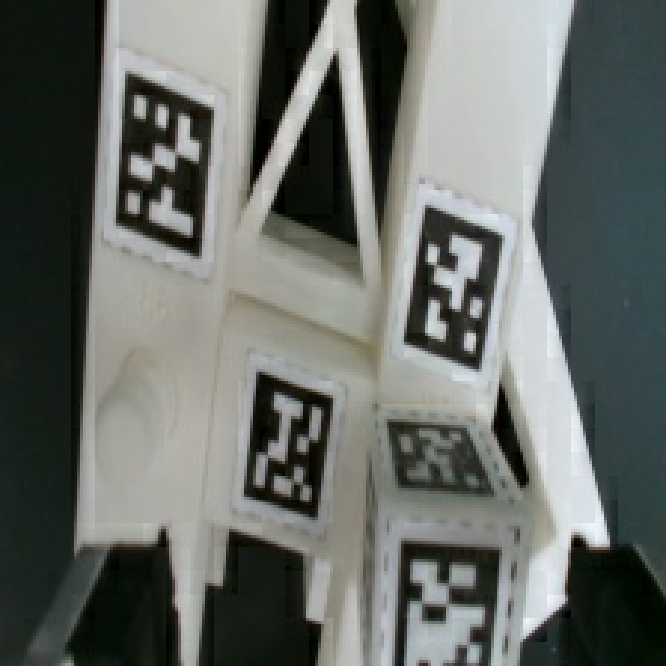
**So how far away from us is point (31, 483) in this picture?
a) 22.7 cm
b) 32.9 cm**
a

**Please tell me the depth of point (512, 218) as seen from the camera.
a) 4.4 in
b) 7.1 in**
a

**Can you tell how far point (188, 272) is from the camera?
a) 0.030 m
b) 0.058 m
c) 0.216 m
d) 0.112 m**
d

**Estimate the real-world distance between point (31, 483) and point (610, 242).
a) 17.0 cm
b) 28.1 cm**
b

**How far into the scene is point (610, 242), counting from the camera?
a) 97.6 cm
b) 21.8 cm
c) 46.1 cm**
b

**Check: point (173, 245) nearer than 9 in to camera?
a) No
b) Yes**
b

